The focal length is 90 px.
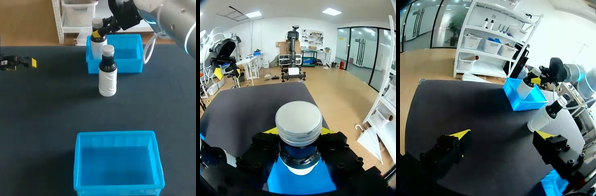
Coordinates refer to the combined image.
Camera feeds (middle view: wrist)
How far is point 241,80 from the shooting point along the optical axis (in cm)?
228.3

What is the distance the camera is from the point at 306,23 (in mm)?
2906

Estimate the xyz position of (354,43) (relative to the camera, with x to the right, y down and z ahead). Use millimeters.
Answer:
(2397, -2390, 2585)

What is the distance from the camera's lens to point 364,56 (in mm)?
2315

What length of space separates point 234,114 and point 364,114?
6.268ft

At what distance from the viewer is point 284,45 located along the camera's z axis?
3218 mm

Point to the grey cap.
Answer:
(298, 123)

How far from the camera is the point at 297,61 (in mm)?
3205

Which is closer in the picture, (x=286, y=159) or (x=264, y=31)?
(x=286, y=159)

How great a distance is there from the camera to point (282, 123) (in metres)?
0.069

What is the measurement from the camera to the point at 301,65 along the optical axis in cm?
354.3

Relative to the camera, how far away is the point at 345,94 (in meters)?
1.889

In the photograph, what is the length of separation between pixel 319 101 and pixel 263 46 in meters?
3.430

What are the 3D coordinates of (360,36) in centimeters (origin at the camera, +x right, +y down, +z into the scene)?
(247.7, -249.8, 212.2)

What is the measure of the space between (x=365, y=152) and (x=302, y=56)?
3834 millimetres

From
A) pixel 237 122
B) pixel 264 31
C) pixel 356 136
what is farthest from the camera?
pixel 264 31

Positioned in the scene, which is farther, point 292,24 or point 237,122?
point 292,24

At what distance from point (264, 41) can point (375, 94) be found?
4747 millimetres
